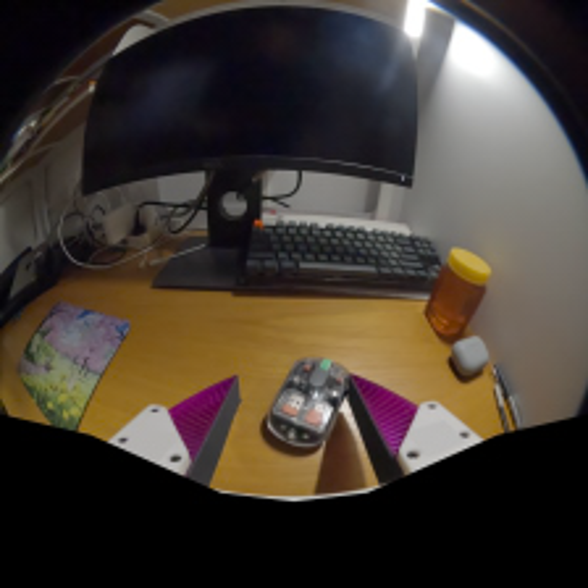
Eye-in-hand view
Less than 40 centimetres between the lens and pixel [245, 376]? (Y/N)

Y

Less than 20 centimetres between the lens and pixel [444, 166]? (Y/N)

N

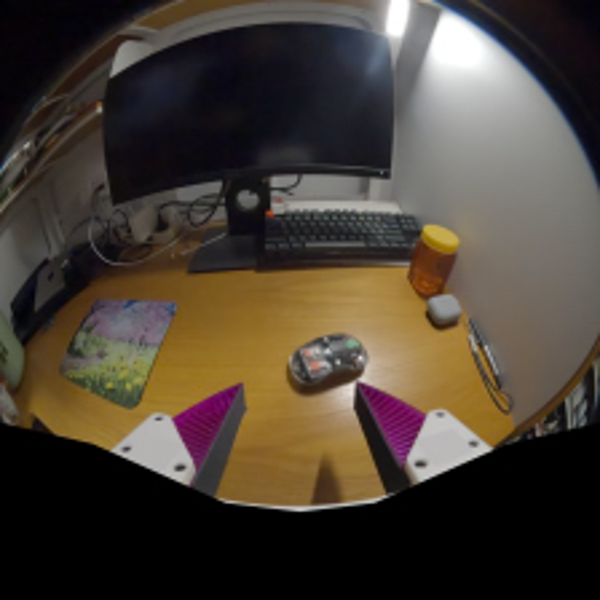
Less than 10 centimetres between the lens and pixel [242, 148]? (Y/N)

N

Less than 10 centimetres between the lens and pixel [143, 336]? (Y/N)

N

